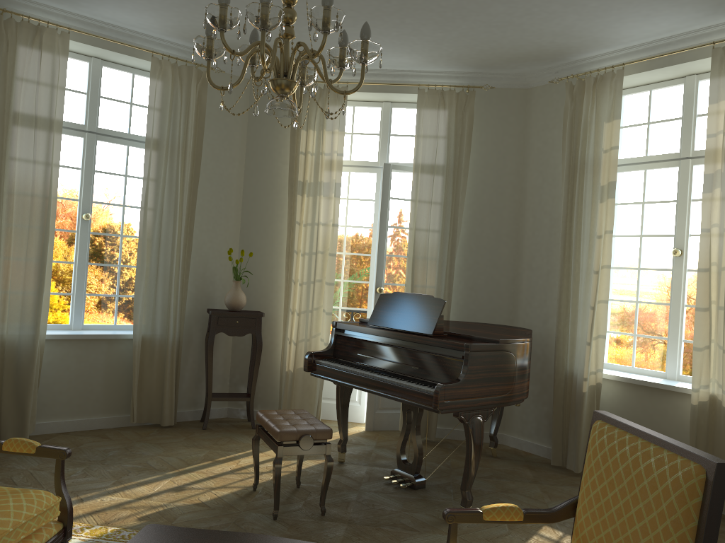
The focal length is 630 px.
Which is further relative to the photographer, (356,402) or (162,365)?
(356,402)

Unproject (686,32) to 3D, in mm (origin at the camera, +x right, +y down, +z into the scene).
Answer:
(2509, -1851, 4863)

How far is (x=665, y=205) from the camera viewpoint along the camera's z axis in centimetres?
534

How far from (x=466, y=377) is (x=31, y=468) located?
317cm

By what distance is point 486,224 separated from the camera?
6.18 meters

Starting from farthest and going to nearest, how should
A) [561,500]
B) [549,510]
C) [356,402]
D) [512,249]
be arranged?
[356,402] > [512,249] > [561,500] > [549,510]

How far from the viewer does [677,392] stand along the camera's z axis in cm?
486

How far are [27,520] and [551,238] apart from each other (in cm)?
477

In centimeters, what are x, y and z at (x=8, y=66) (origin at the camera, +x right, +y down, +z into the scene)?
(-281, -163, 498)

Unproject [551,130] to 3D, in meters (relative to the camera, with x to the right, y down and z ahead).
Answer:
(1.78, -1.33, 5.91)

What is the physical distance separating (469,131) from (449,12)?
1.44 metres

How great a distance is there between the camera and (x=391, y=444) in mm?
5828

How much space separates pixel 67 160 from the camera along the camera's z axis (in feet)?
18.8

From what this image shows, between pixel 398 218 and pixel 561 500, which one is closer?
pixel 561 500

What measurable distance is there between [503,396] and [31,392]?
146 inches

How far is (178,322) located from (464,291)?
2.78m

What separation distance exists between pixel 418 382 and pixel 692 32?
3.43 m

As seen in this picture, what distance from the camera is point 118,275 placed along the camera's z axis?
6037mm

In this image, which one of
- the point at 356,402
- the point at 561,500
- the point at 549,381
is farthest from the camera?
the point at 356,402

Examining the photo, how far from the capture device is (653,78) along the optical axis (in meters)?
5.36

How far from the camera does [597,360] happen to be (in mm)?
5214

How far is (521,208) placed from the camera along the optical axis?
6129 mm
